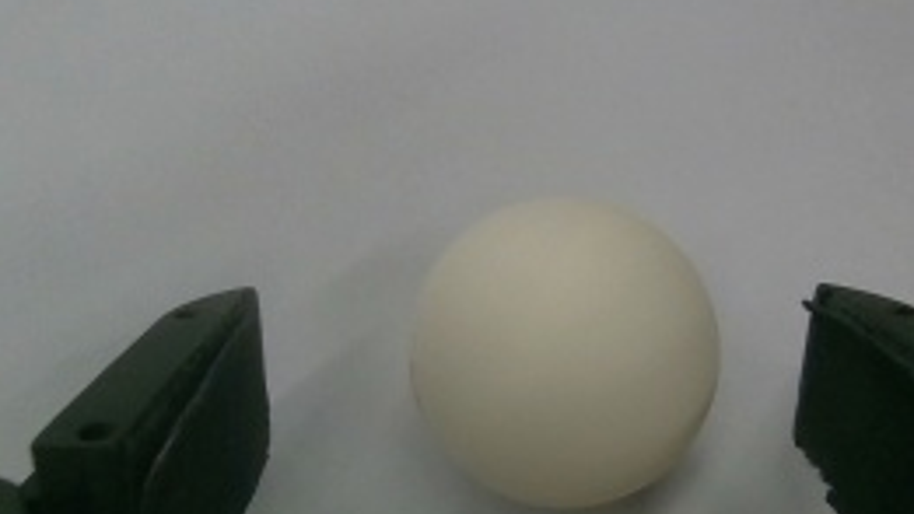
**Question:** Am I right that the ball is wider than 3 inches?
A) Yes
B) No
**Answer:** B

